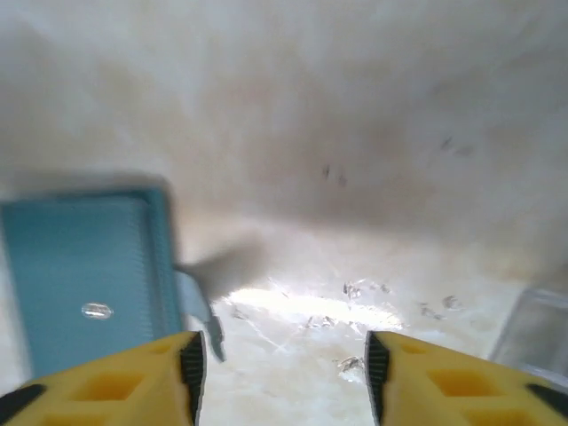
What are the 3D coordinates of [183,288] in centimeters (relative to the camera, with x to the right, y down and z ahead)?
(-4.9, 3.5, 16.9)

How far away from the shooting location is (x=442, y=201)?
15.3 cm

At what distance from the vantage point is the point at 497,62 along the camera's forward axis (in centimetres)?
14.1

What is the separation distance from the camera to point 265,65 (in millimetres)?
150

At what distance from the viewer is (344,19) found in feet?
0.47

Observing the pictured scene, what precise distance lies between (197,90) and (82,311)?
0.12m

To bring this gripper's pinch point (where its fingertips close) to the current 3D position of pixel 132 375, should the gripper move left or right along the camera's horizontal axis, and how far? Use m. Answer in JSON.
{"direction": "left", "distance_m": 0.031}

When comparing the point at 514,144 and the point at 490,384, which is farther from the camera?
the point at 514,144

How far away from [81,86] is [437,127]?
0.529 feet

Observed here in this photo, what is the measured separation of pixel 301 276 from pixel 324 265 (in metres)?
0.01

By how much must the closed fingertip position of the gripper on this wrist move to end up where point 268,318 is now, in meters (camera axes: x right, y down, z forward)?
(-0.008, 0.014, 0.078)

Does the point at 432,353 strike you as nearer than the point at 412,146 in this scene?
Yes

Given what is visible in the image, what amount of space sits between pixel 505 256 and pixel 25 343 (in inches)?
9.08

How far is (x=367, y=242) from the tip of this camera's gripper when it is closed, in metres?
0.08

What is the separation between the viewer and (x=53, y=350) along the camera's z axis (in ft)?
0.55

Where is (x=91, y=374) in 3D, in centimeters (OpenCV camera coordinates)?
(-3.8, 3.1, 6.8)

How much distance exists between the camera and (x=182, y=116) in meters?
0.16

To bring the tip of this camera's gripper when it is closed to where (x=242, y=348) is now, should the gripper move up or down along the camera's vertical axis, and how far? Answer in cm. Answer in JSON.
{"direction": "down", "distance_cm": 3.1}

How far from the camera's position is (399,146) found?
0.15 m

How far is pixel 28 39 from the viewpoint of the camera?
0.519ft

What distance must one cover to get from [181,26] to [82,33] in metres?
0.05

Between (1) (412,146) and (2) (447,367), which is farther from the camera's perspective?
(1) (412,146)

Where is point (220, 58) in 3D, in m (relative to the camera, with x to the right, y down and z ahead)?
(-0.028, -0.069, 0.152)

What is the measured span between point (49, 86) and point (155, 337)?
0.418 feet

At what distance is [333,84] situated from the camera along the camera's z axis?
0.15 meters
